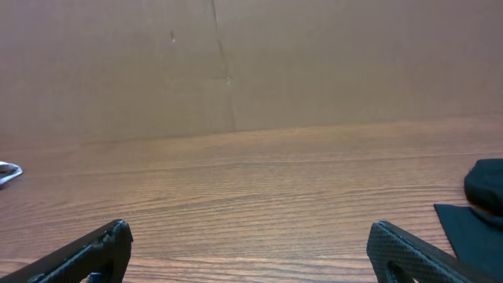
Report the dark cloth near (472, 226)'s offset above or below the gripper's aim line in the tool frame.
14.6 cm down.

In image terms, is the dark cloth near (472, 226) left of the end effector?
No.

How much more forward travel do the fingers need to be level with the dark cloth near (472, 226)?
About 16.0 cm.

